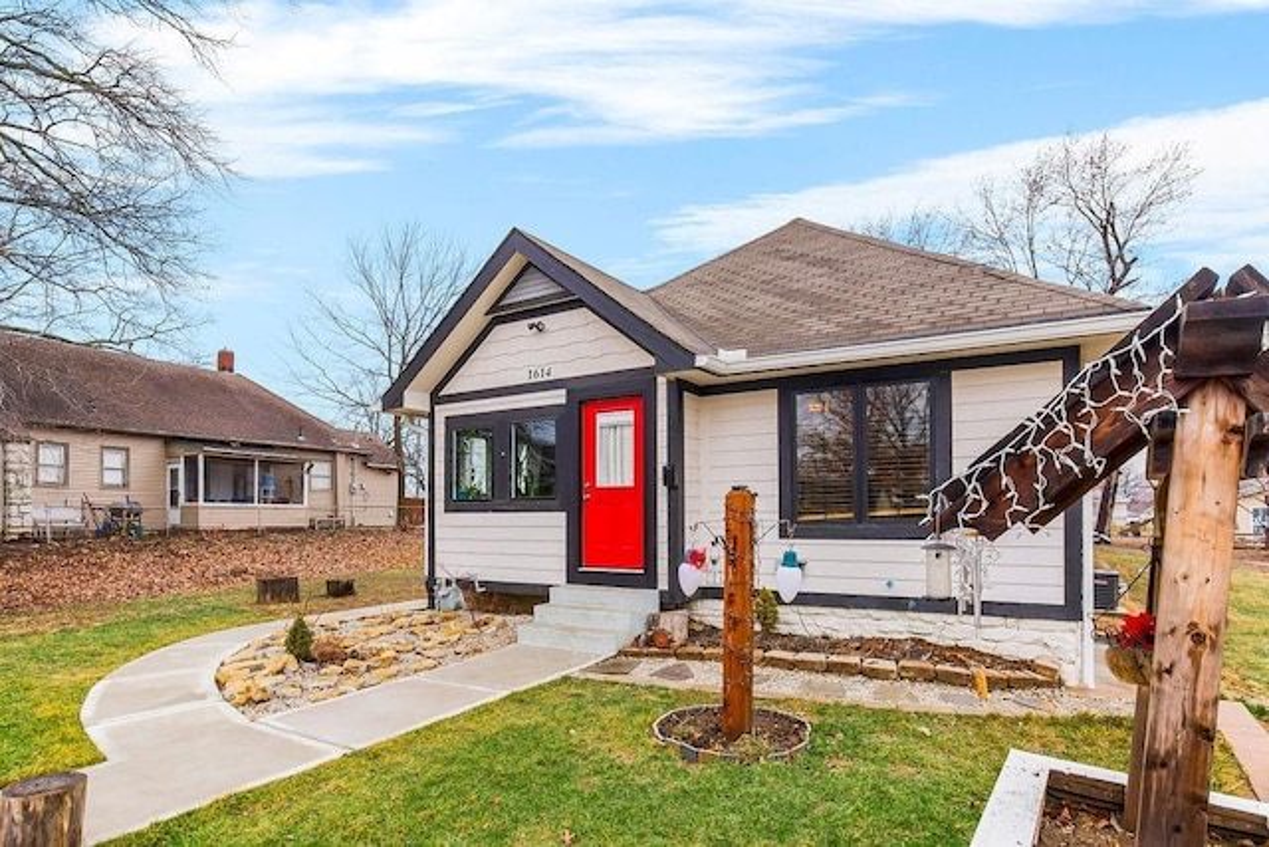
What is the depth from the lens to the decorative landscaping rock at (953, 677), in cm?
541.2
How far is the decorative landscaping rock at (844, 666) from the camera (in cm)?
575.0
